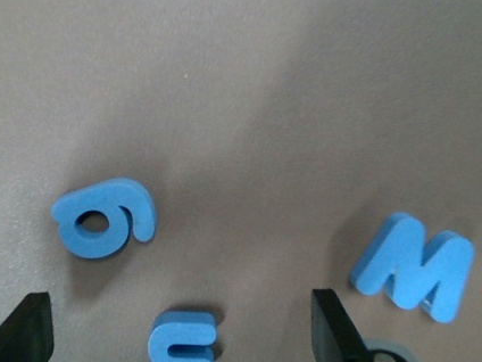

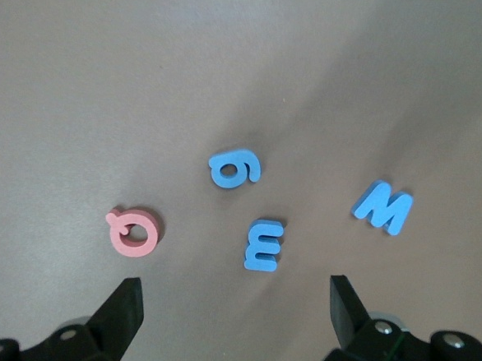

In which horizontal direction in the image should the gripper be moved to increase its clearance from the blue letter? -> left
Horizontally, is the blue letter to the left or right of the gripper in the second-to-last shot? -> right
